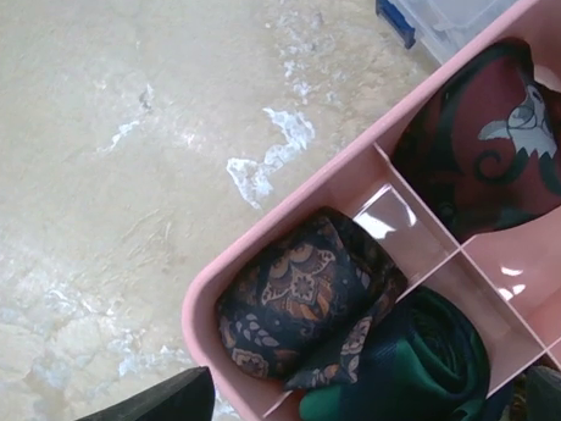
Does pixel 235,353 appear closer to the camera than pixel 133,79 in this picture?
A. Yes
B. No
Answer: A.
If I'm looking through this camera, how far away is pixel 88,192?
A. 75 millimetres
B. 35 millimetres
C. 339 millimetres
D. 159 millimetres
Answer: C.
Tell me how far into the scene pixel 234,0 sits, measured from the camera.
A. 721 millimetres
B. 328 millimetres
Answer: B.
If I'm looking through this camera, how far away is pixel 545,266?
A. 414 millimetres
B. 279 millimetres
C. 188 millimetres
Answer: B.
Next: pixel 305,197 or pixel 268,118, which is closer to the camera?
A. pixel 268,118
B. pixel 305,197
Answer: B.
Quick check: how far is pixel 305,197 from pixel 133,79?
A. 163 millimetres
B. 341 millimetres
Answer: A.
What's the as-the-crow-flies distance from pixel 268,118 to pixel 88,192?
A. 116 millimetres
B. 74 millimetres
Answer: A.
